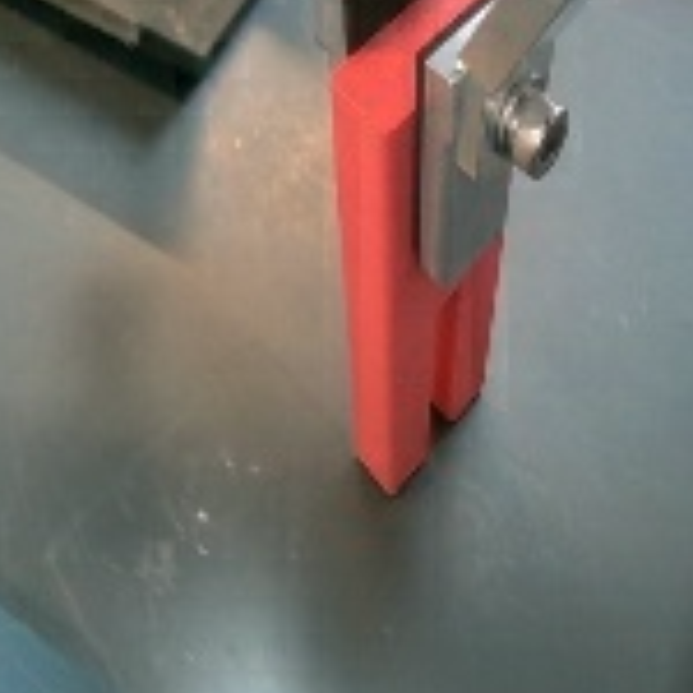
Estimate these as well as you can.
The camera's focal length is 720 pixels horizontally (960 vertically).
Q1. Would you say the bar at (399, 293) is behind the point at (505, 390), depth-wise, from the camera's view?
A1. no

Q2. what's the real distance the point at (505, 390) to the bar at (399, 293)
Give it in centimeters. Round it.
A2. 7 centimeters

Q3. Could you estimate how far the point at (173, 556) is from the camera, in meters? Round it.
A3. 0.20 meters

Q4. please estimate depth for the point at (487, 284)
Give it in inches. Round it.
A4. 7 inches

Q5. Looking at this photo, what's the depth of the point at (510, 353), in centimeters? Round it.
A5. 22 centimeters

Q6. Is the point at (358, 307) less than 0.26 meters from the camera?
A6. yes

